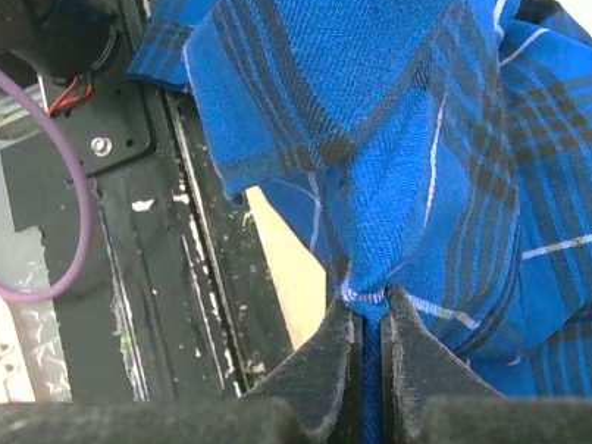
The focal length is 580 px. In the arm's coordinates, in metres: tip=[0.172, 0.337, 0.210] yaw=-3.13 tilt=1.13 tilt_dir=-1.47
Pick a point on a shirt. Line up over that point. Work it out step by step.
Shirt: pixel (401, 135)
Spot straight below the gripper: (372, 294)
Error right in the picture: about 0.013 m
Error up in the picture: about 0.028 m
Picture right, in the arm's axes = (cos(yaw), sin(yaw)) = (cos(-3.13), sin(-3.13)) = (-1.000, -0.012)
Picture up, in the arm's axes = (-sin(yaw), cos(yaw)) = (0.012, -1.000)
Move = error right * picture right + error up * picture up = 0.013 * (-1.000, -0.012) + 0.028 * (0.012, -1.000) = (-0.013, -0.028) m
Target = tip + move = (0.172, 0.337) + (-0.013, -0.028) = (0.159, 0.309) m
Distance to move = sqrt((-0.013)^2 + (-0.028)^2) = 0.031 m
Lined up before the move (within 0.02 m)? 0.031 >= 0.02, so no
